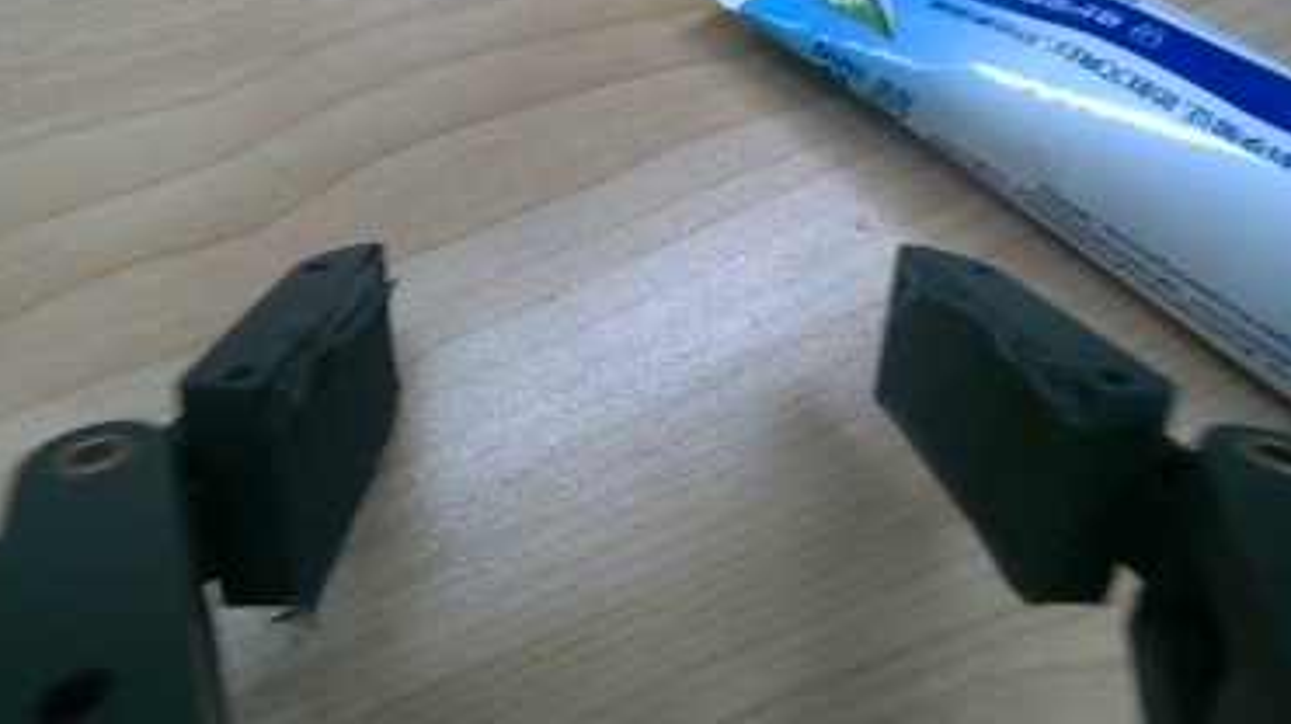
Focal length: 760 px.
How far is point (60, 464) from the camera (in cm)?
6.5
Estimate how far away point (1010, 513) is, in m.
0.075
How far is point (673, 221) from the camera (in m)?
0.124
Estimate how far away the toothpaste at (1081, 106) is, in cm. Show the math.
Actual size ≈ 3.7 cm
Opposite edges: (1015, 202), (1153, 2)
Size in pixels = √((1153 - 1015)² + (202 - 2)²) = 243 px
Depth = focal length × actual size / size in pixels = 760 × 3.7 / 243 = 11.6 cm
